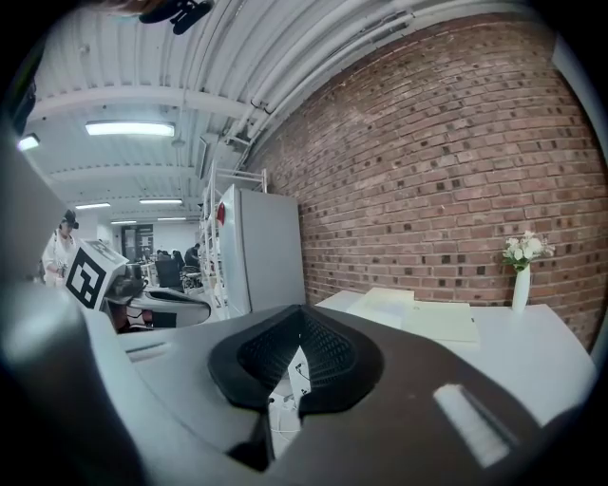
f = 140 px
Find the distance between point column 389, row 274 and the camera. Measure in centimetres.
75.1
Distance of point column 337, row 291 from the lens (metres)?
1.032
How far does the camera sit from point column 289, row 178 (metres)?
1.400
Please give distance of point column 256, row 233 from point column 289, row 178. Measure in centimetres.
75.5
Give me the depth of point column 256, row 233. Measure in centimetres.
93.6
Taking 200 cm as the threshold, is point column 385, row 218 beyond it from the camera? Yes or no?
no
